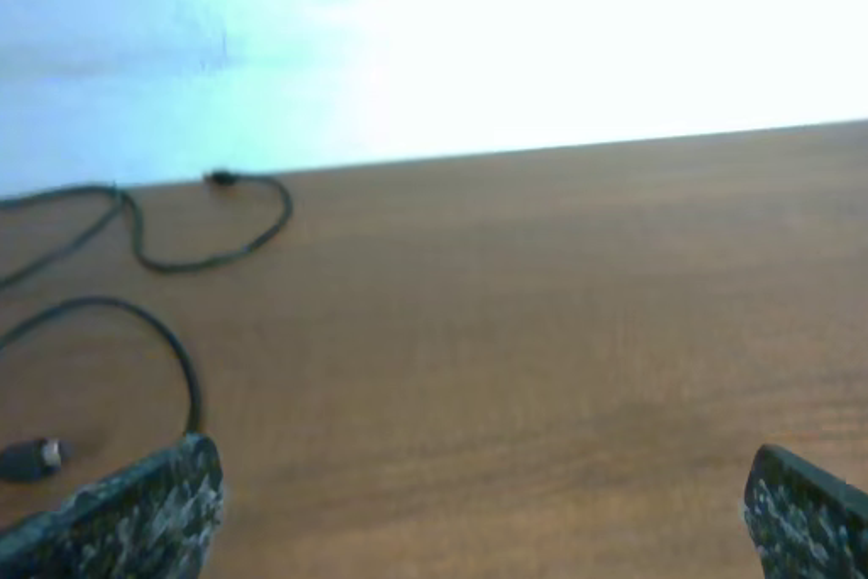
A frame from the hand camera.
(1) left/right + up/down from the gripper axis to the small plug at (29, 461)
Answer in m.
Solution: left: 0.253 m, down: 0.147 m
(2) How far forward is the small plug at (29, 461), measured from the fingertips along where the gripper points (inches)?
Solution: roughly 5.8 in
